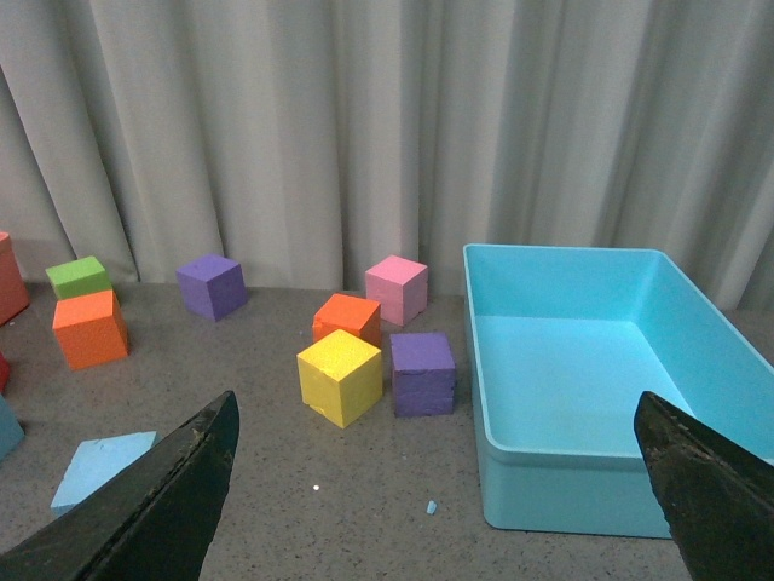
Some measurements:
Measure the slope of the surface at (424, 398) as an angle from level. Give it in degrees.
88
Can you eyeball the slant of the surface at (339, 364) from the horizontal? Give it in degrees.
2
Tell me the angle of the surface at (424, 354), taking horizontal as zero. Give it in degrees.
1
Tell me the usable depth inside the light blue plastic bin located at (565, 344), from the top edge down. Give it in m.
0.10
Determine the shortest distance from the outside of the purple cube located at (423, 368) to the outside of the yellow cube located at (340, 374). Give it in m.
0.01
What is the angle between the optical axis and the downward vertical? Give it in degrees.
60
